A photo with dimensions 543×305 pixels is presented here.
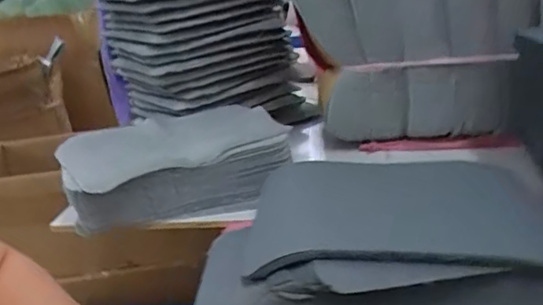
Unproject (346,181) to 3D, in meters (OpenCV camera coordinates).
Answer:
(0.076, 0.030, 0.531)

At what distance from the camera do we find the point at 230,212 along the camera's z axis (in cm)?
54.1

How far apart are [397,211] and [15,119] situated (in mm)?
1906

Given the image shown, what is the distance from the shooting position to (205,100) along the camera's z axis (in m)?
0.711

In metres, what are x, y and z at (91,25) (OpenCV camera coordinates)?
(-0.839, -0.593, 2.452)

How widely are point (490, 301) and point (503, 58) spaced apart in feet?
1.159

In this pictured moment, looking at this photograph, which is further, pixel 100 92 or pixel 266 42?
pixel 100 92

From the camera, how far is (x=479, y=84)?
2.007 ft

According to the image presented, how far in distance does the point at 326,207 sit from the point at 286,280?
0.203 meters

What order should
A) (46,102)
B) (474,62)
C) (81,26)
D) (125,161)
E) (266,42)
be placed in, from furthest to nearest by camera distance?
(81,26) → (46,102) → (266,42) → (474,62) → (125,161)

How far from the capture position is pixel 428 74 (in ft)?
2.017

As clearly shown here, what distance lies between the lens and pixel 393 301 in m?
0.329

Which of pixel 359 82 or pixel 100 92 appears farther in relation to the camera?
pixel 100 92

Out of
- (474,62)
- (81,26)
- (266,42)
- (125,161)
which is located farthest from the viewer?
(81,26)

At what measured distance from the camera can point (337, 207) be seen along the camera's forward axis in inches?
21.68

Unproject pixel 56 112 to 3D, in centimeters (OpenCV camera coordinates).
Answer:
(-88.3, -16.3, 215.7)

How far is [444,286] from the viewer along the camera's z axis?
0.331 metres

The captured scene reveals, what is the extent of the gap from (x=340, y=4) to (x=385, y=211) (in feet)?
0.978

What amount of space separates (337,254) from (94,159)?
0.315 metres

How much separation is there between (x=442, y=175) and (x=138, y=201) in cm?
28.9

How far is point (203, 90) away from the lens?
0.701m

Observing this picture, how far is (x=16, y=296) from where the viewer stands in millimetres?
283
